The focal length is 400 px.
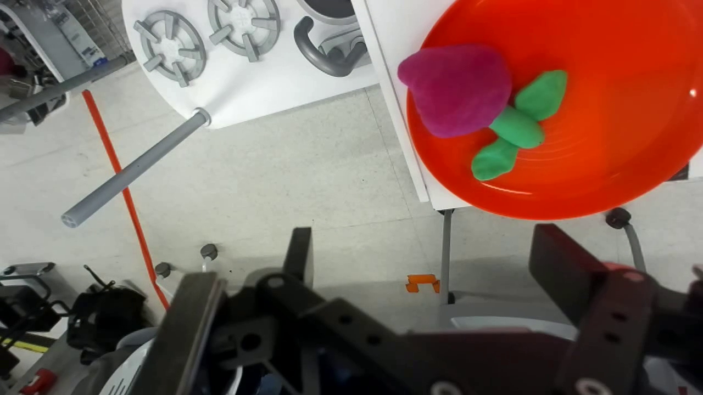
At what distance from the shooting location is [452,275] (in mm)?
1527

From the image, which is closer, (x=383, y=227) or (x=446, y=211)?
(x=446, y=211)

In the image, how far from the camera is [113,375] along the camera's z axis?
1332 millimetres

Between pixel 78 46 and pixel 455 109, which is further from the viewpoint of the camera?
pixel 78 46

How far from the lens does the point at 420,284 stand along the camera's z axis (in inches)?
62.01

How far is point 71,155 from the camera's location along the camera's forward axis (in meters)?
1.663

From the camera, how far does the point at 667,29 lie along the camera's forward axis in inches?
9.12

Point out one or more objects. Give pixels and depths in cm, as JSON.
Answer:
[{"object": "magenta plushie", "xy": [472, 104], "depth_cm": 24.7}]

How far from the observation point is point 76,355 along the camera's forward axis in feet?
6.467

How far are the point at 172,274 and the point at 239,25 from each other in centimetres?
158.3

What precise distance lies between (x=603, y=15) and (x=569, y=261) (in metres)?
0.181

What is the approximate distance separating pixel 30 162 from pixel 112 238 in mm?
465

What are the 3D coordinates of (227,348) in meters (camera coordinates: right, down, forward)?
(-0.033, 0.041, 0.108)

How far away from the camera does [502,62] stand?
247 millimetres

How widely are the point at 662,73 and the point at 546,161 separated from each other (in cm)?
8.4

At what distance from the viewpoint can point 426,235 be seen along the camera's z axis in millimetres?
1443

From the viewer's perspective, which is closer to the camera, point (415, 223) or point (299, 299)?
point (299, 299)

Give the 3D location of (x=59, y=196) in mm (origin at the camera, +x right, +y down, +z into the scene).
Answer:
(-1330, -3, 1843)
